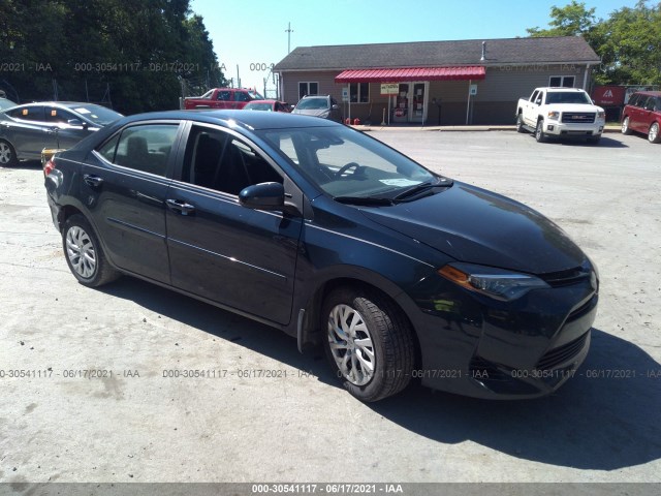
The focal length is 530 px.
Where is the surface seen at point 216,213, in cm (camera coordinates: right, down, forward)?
(-83, -25, 386)

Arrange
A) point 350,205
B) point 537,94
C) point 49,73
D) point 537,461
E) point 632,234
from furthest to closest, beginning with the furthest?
point 49,73
point 537,94
point 632,234
point 350,205
point 537,461

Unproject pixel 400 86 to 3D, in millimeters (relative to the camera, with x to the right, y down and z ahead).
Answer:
(4128, -9570, 31266)

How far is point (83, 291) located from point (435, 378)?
12.1ft

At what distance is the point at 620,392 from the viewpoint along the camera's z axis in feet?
11.5

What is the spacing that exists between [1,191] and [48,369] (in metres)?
7.40

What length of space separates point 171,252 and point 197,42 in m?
50.7

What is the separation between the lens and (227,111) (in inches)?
175

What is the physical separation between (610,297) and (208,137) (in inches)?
155

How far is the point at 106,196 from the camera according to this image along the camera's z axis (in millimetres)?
4672

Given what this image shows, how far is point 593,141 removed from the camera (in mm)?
19344

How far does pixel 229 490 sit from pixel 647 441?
235 centimetres

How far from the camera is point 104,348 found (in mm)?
4102

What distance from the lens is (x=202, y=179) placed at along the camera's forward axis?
4070 millimetres

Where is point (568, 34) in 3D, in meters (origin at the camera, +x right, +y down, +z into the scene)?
(18.58, -16.65, 41.22)

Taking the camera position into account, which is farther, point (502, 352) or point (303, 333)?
point (303, 333)

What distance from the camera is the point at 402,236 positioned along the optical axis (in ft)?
10.3

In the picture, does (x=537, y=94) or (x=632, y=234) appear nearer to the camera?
(x=632, y=234)

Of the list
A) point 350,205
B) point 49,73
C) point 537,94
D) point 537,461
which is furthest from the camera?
point 49,73

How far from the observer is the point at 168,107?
34.2 metres

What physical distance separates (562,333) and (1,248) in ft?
21.1

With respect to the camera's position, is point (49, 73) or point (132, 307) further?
point (49, 73)

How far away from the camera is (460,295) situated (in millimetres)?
2910
